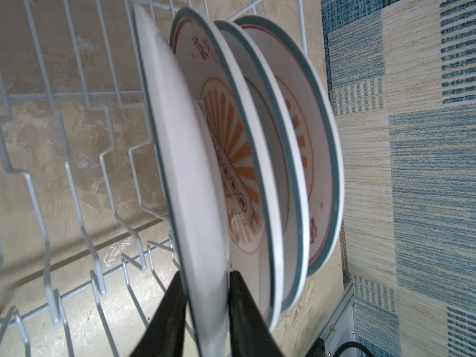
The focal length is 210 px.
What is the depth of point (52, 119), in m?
0.180
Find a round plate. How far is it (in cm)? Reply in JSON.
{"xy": [303, 91], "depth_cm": 10.7}
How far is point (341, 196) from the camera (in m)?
0.099
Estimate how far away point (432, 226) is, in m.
0.454
